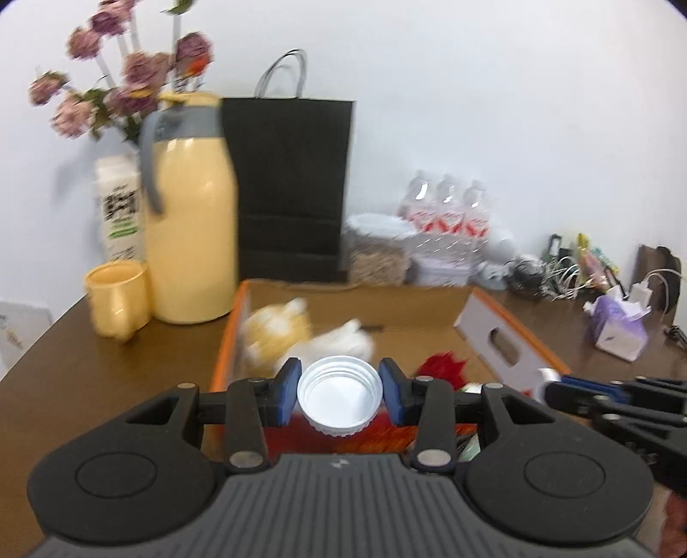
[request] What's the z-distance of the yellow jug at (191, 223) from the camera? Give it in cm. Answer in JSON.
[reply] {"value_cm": 37.0}
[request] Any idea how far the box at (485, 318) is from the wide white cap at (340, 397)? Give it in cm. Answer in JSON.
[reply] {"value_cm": 34.8}
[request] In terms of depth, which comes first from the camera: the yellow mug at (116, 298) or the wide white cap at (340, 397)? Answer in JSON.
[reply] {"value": "wide white cap"}
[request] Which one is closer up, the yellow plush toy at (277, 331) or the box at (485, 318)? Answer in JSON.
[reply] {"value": "yellow plush toy"}
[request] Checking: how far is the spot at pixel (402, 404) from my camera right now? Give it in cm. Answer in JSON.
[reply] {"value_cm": 10.2}
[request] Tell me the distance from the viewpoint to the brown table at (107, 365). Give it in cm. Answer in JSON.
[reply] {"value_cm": 30.3}
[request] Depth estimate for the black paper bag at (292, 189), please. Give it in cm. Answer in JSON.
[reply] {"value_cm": 50.5}
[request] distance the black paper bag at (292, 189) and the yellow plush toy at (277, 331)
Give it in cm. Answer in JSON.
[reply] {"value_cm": 31.7}
